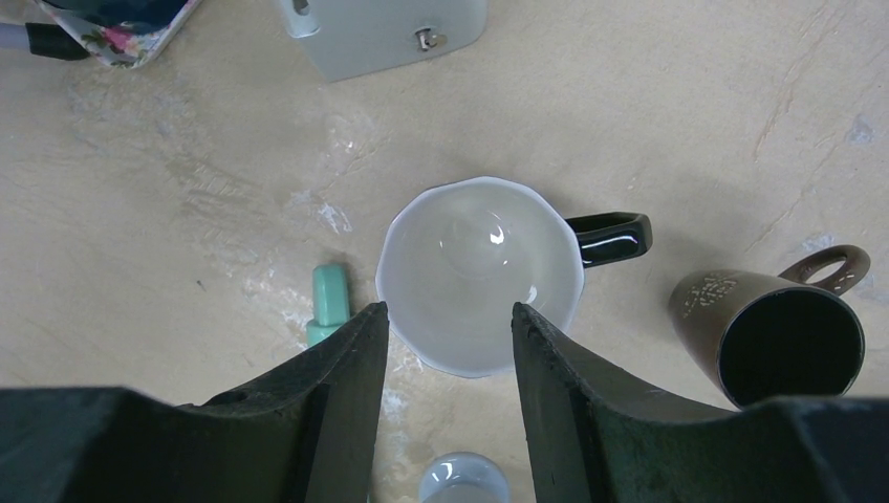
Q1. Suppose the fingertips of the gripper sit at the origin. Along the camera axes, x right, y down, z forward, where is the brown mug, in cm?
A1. (18.2, 1.6, 10.8)

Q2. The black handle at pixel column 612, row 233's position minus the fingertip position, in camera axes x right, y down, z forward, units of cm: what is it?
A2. (7.5, -3.7, 5.9)

